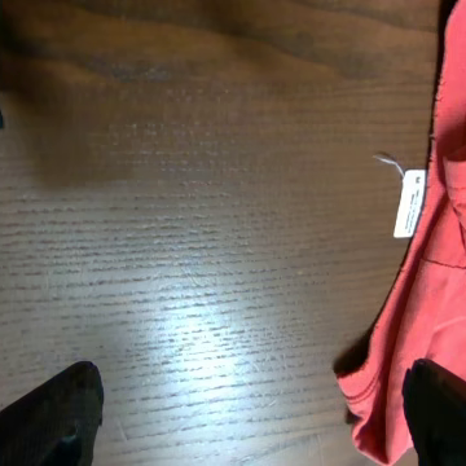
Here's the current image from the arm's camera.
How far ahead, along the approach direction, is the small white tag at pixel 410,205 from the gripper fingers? 11.2 cm.
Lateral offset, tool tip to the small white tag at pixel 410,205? Right: 7.4 cm.
